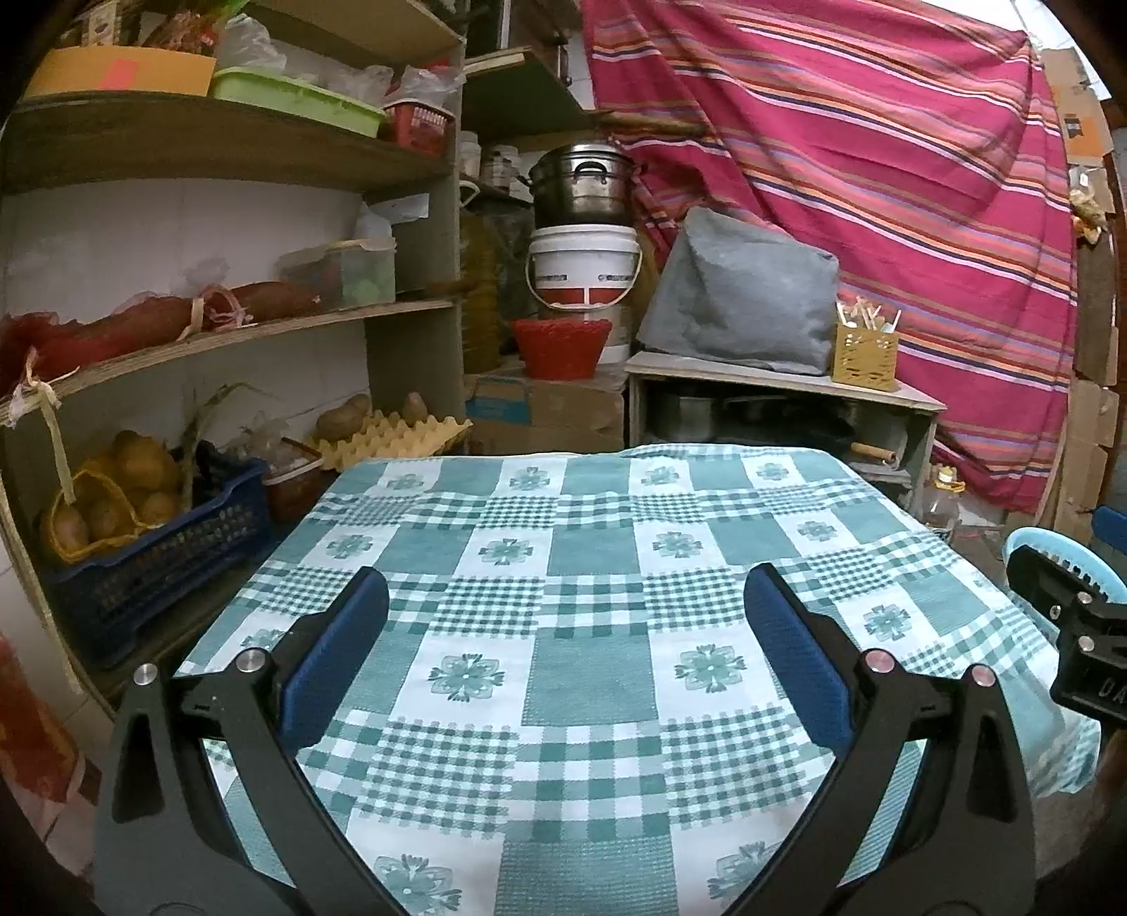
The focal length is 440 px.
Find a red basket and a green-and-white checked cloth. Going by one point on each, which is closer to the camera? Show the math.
Red basket: pixel (557, 348), depth ~ 92.0 cm
Green-and-white checked cloth: pixel (565, 726), depth ~ 21.4 cm
Comparison: 21.4 < 92.0
Closer: green-and-white checked cloth
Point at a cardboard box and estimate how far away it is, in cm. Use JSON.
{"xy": [518, 415], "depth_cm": 91.9}
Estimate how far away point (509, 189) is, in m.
1.137
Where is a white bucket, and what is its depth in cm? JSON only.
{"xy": [577, 268], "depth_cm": 103.9}
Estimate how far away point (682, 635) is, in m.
0.284
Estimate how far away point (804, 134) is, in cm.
87.7
